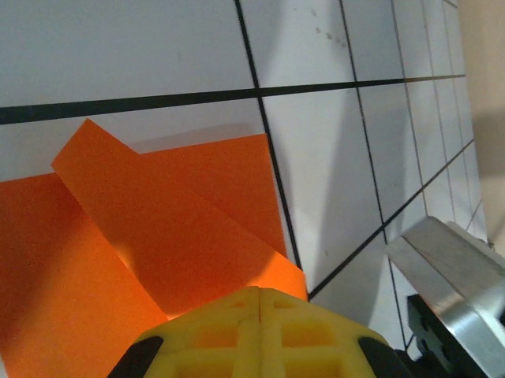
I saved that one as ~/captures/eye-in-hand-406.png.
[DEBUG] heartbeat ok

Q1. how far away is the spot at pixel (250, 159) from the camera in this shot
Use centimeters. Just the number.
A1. 12.9

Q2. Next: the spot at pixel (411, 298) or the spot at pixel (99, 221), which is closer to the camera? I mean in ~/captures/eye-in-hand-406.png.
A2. spot at pixel (99, 221)

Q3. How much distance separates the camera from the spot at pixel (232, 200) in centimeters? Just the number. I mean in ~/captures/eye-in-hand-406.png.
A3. 12.1

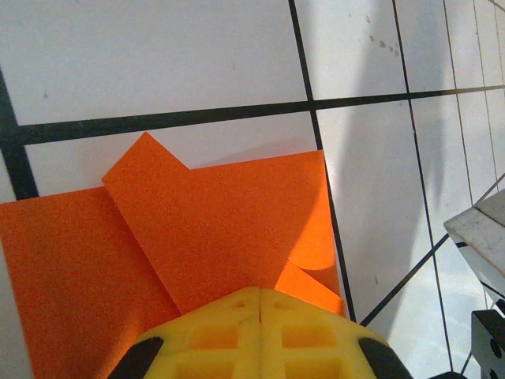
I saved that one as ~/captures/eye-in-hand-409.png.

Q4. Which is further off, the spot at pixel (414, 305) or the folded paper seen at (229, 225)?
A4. spot at pixel (414, 305)

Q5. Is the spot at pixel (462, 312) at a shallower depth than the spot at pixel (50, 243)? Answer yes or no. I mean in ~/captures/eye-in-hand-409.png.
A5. No.

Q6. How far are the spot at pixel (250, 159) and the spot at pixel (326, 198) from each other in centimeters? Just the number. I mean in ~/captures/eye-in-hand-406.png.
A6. 6.1

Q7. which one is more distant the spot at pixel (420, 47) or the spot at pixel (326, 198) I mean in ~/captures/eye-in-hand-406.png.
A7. spot at pixel (420, 47)

